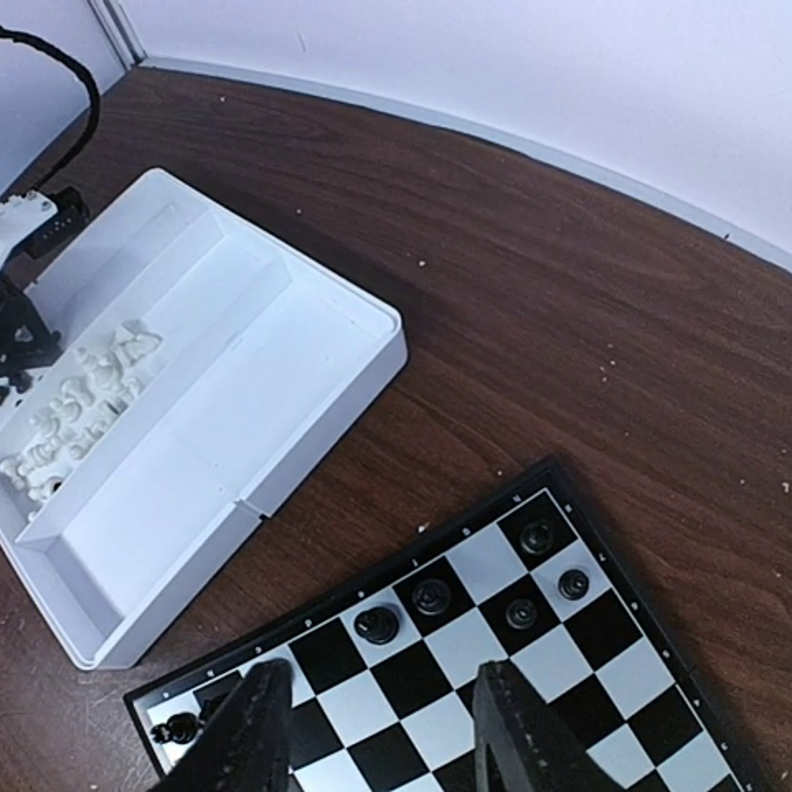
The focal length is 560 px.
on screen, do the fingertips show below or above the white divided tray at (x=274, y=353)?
below
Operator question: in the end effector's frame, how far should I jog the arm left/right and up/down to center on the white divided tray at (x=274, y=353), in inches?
left 2.6 in and down 1.4 in
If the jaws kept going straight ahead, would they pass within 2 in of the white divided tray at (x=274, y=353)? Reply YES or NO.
NO
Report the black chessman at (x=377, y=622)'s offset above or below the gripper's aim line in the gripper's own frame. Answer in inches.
down 4.9 in
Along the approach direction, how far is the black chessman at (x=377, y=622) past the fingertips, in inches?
5.3 in
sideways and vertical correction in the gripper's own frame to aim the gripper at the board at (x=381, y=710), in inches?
right 0.1 in and down 6.3 in
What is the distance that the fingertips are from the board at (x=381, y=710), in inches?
7.4 in
